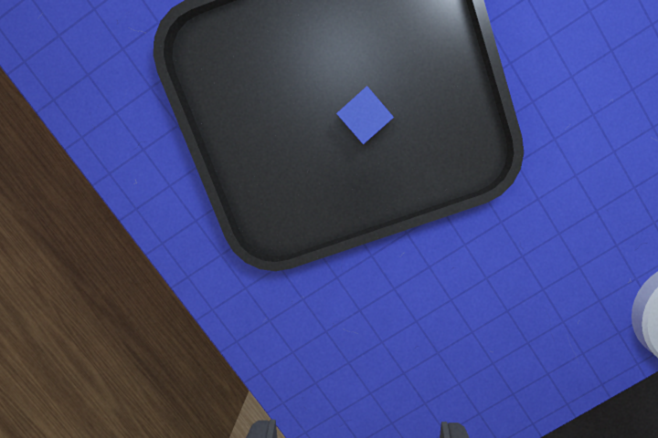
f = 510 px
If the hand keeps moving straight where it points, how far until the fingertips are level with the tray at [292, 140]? around 30.5 centimeters
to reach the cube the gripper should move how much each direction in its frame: right by 0.2 centimeters / up by 0.5 centimeters / forward by 28.1 centimeters
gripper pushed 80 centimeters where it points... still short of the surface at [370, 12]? nope
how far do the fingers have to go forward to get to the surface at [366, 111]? around 28.2 centimeters
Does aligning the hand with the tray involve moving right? nope
